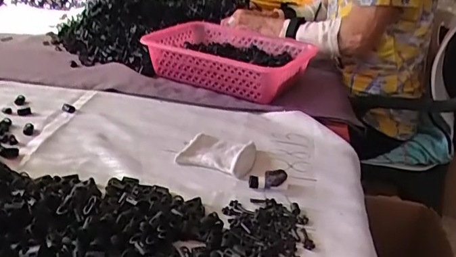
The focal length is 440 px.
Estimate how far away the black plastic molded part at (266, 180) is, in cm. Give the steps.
Edge pixels: (248, 184), (287, 175)
Real span ~ 4.9 cm
Apparent span = sqrt((287 - 248)**2 + (184 - 175)**2) = 40 px
Distance = focal length * real span / apparent span = 440 * 4.9 / 40 = 53.9 cm
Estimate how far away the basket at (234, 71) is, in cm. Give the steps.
Edge pixels: (140, 39), (301, 73)
Real span ~ 31.0 cm
Apparent span = sqrt((301 - 140)**2 + (73 - 39)**2) = 165 px
Distance = focal length * real span / apparent span = 440 * 31.0 / 165 = 82.7 cm
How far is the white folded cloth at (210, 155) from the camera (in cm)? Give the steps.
Edge pixels: (184, 147), (254, 164)
Real span ~ 9.6 cm
Apparent span = sqrt((254 - 184)**2 + (164 - 147)**2) = 72 px
Distance = focal length * real span / apparent span = 440 * 9.6 / 72 = 58.7 cm
